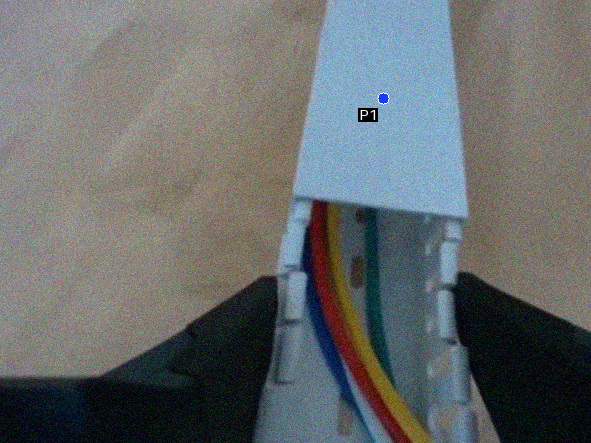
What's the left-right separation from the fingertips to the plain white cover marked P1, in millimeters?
right by 5
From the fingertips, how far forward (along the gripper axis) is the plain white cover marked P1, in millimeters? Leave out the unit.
32
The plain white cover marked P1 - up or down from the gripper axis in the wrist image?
up
